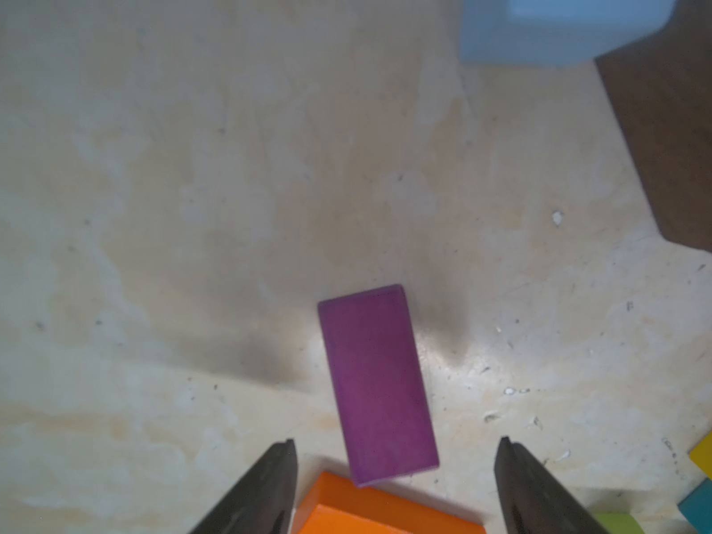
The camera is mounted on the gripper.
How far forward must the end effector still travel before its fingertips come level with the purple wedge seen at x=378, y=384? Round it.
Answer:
0.01 m
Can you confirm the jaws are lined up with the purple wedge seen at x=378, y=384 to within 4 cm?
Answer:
yes
